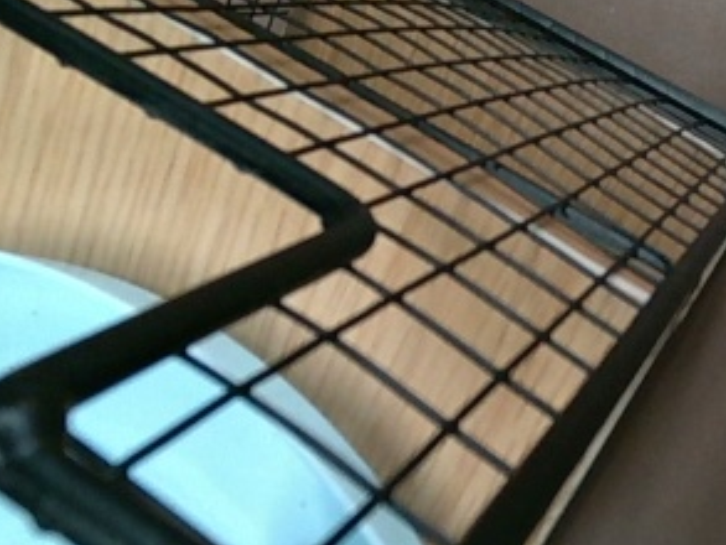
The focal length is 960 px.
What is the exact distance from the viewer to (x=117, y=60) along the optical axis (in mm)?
116

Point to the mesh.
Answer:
(345,169)

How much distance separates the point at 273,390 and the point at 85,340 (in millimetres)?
87

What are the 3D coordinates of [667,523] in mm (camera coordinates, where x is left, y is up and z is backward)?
(-102, -85, -312)

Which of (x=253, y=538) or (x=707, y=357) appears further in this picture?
(x=707, y=357)

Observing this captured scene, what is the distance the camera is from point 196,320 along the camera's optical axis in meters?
0.078

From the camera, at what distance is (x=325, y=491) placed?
154 mm

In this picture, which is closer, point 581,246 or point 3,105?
point 581,246

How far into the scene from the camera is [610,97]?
0.776 feet

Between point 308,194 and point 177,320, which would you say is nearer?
point 177,320

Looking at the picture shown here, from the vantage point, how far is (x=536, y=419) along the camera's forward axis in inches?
5.75

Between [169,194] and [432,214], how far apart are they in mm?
60

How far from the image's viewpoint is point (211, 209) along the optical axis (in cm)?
16.5

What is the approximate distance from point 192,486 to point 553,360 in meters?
0.079

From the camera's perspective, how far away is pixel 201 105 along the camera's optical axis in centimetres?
11.2

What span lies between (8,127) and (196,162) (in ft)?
0.127

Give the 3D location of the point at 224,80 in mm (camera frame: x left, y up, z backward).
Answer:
(19, 27, -137)

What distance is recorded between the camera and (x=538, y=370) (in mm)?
121
